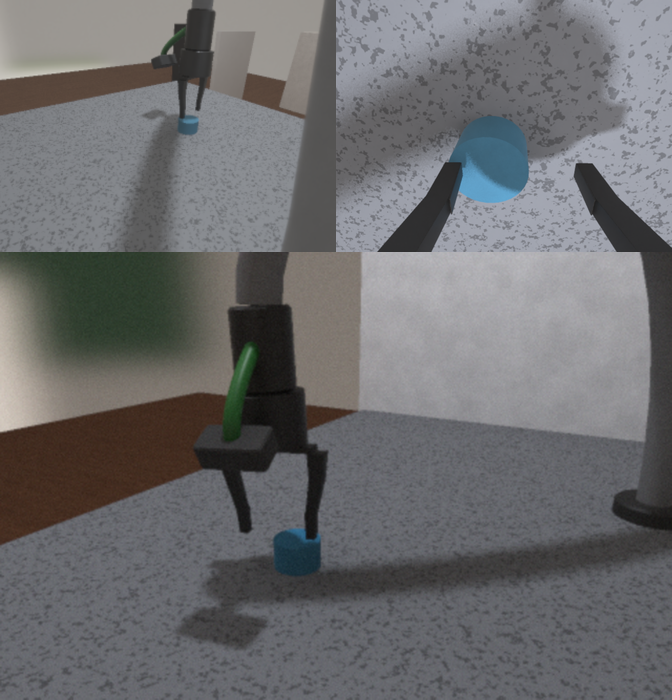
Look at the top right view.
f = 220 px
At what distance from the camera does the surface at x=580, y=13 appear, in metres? 0.114 metres
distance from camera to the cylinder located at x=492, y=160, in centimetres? 12.2 centimetres
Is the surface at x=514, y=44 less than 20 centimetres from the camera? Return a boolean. True
